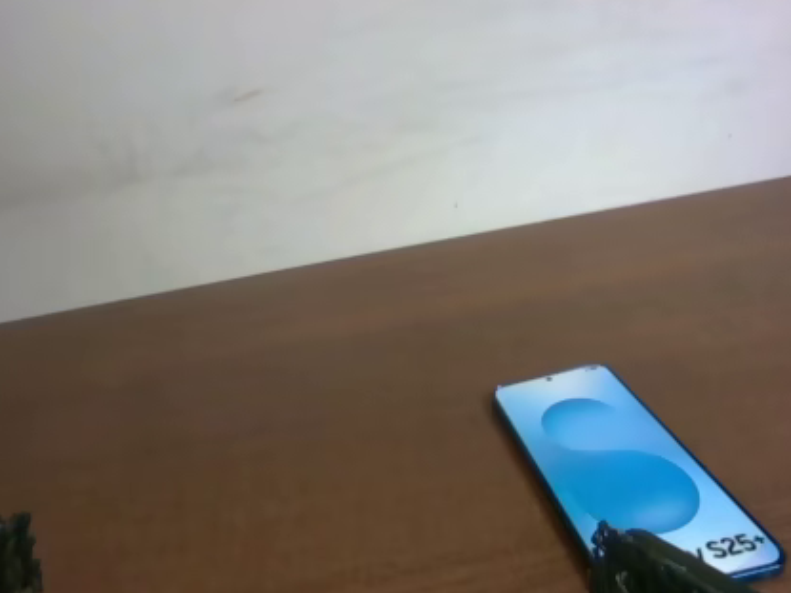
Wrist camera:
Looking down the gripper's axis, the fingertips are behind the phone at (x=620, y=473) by 7 inches.
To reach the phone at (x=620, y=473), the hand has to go right.
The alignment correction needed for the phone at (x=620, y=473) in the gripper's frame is 6 inches to the right and 5 inches down.
